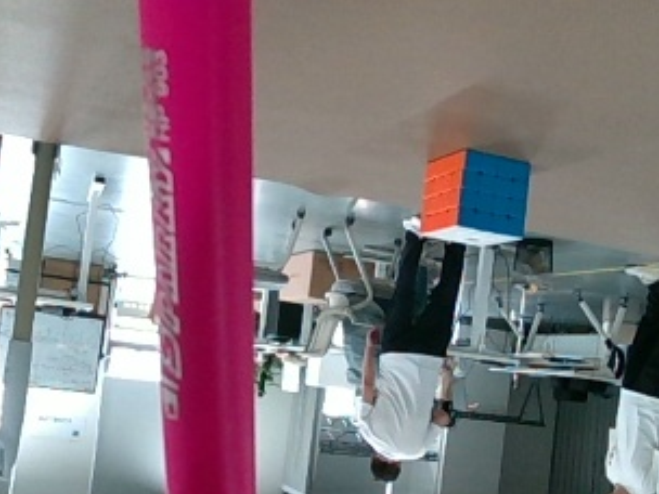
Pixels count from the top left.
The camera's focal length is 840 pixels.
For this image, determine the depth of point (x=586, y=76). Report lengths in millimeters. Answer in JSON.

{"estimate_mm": 482}

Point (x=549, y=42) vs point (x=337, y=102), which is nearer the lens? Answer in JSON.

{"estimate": "point (x=549, y=42)"}

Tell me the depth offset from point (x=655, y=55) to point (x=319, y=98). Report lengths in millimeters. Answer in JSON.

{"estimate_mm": 114}

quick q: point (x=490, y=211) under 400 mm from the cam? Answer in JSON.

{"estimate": false}

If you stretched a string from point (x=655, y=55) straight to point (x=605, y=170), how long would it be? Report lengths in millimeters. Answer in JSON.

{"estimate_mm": 232}

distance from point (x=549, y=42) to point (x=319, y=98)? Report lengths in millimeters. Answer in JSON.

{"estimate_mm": 166}

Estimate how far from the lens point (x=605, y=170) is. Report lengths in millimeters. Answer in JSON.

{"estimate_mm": 669}

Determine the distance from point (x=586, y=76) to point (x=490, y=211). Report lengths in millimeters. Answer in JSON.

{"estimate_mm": 169}

